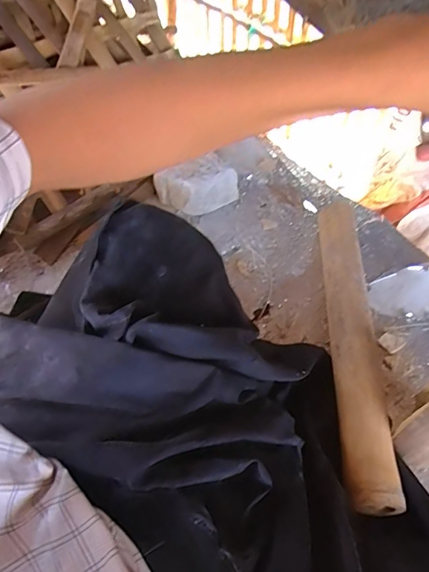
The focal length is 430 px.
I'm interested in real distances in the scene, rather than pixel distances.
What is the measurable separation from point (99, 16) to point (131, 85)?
82.2 centimetres

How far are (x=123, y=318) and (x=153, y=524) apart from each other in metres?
0.21

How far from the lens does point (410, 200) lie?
4.522 feet

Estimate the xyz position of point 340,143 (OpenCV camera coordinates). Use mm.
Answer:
(550, -625, 1871)

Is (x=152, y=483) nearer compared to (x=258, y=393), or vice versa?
(x=152, y=483)

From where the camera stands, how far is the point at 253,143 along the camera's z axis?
1.00m

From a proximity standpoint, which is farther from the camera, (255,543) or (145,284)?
(145,284)

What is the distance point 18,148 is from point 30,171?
0.02m

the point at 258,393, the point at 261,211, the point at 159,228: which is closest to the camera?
the point at 258,393

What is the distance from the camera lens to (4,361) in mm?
546

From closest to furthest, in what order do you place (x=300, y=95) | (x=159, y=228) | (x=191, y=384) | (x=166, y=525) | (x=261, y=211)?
(x=300, y=95) < (x=166, y=525) < (x=191, y=384) < (x=159, y=228) < (x=261, y=211)

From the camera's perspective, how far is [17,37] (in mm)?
862

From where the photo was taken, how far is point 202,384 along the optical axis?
493 mm

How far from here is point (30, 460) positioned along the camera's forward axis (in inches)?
16.00

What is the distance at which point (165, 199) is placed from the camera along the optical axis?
85.8cm

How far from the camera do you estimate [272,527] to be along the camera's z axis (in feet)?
1.42

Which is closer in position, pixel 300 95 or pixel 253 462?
pixel 300 95

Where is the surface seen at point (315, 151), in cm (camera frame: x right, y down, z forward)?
(45.2, -60.6, 192.3)

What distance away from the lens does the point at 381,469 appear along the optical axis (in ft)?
1.75

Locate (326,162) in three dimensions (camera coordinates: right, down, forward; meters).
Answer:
(0.498, -0.551, 1.908)

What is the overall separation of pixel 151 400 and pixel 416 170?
1.21 metres

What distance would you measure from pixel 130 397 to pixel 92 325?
0.09 meters

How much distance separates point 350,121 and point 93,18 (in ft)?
4.09
